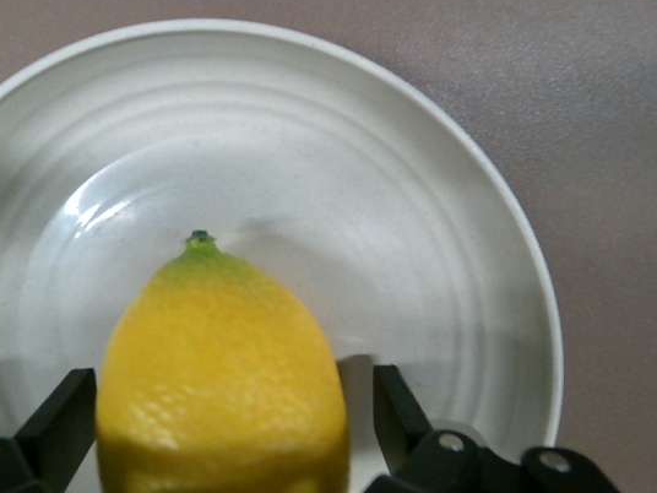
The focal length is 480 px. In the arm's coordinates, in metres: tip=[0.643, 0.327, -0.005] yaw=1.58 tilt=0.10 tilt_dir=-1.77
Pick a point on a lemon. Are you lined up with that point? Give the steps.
Lemon: at (220, 400)
Where the gripper would land: (236, 372)
Gap right in the picture ≈ 0.006 m, after correcting for the viewing angle (in raw pixels, the point is left of the landing spot)
Gap up in the picture ≈ 0.023 m, after correcting for the viewing angle (in raw pixels, the point is below the landing spot)
Picture right, in the arm's axes = (cos(yaw), sin(yaw)) = (cos(1.58), sin(1.58)) = (-0.009, 1.000)
Picture up, in the arm's axes = (-sin(yaw), cos(yaw)) = (-1.000, -0.009)
Move = gap right × picture right + gap up × picture up = 0.006 × (-0.009, 1.000) + 0.023 × (-1.000, -0.009) = (-0.023, 0.006) m
New position = tip + move = (0.643, 0.327) + (-0.023, 0.006) = (0.620, 0.333) m
Length of the move = √((-0.023)² + 0.006²) = 0.024 m
Lined up (within 0.02 m)? 0.024 ≥ 0.02, so no
